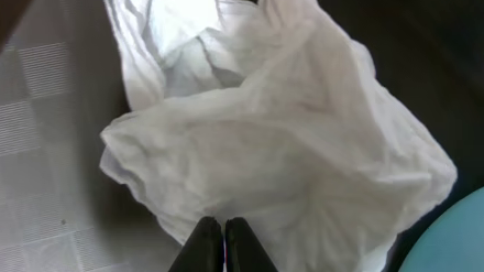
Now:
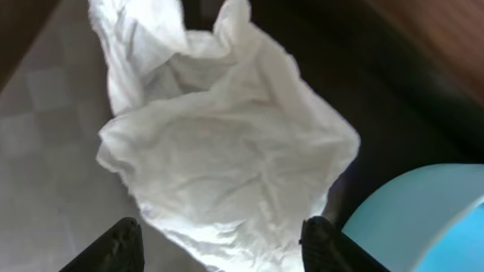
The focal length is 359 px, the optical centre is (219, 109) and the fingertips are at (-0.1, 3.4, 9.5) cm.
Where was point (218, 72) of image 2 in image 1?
[262, 55]
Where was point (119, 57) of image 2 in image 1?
[130, 31]
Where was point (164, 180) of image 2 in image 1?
[182, 198]
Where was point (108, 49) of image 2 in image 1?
[116, 19]
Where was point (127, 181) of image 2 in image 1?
[137, 195]
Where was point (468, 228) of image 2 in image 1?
out of view
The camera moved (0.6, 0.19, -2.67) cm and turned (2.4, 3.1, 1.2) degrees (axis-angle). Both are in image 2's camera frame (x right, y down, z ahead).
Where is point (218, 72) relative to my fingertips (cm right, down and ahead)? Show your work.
Match in image 1: (262, 55)
Lens distortion: small
With the camera's turn undone = (262, 55) rotated by (-2.4, -3.1, -1.2) degrees = (241, 70)
Shift in x = 241 - 218 = 23 px
Pixels from centre = 241 - 219 = 22 px
Depth = (focal length * move right - pixels from centre * move ahead) / shift = (359 * 0.6 - 22 * (-2.67)) / 23 = (215.4 - (-58.74)) / 23 = 274.14 / 23 = 11.9 cm
Right of the camera = (x - centre x) * depth / focal length = (218 - 219) * 11.9 / 359 = 0.0 cm
Down from the camera = (y - centre y) * depth / focal length = (72 - 109) * 11.9 / 359 = -1.2 cm
From the fingertips = (right, down, depth) - fingertips = (0.0, -1.2, 11.9) - (-0.1, 3.4, 9.5) = (0.1, -4.6, 2.4) cm
Between the fingers? no
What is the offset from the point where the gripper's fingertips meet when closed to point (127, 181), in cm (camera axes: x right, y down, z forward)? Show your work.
Match in image 1: (137, 195)
Lens distortion: small
With the camera's turn undone = (137, 195) rotated by (-2.4, -3.1, -1.2) degrees = (117, 214)
Shift in y = 214 - 181 = 33 px
Pixels from centre = 214 - 109 = 105 px
Depth = (focal length * move down - pixels from centre * move ahead) / shift = (359 * 0.19 - 105 * (-2.67)) / 33 = (68.21 - (-280.35)) / 33 = 348.56 / 33 = 10.6 cm
Right of the camera = (x - centre x) * depth / focal length = (127 - 219) * 10.6 / 359 = -2.7 cm
Down from the camera = (y - centre y) * depth / focal length = (181 - 109) * 10.6 / 359 = 2.1 cm
From the fingertips = (right, down, depth) - fingertips = (-2.7, 2.1, 10.6) - (-0.1, 3.4, 9.5) = (-2.6, -1.3, 1.1) cm
Between the fingers? maybe
